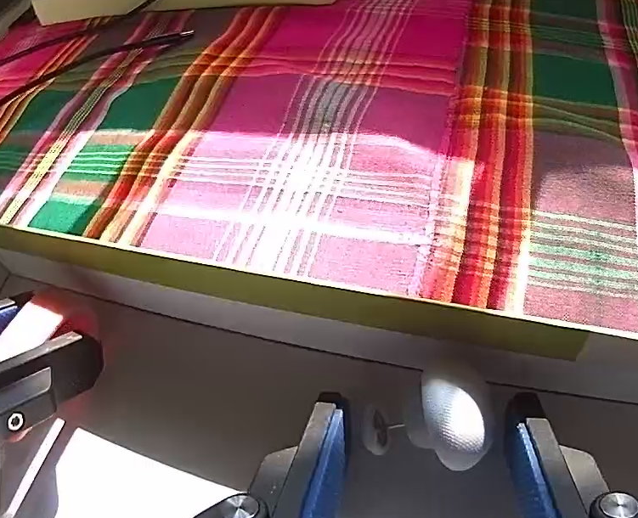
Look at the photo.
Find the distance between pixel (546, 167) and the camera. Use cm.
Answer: 16.7 centimeters.
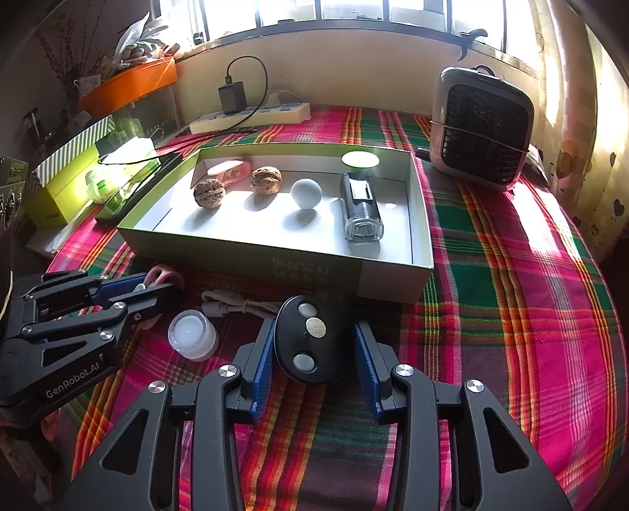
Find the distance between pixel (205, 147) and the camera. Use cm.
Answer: 34.9 centimeters.
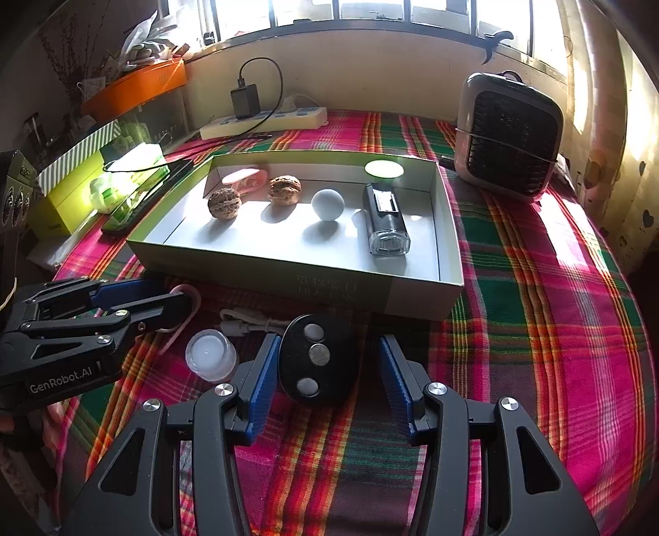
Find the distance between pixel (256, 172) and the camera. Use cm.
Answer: 23.1 centimeters.
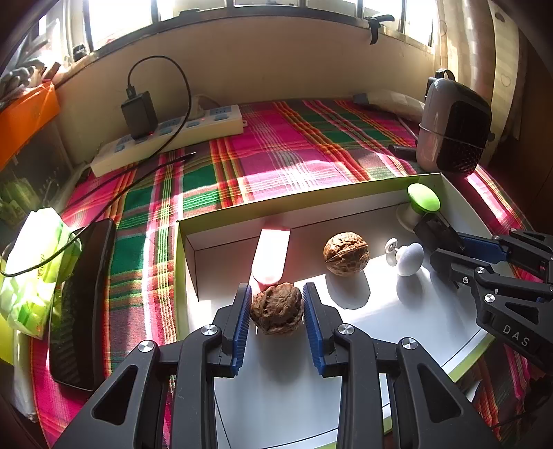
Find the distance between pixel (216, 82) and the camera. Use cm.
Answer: 31.5 centimeters.
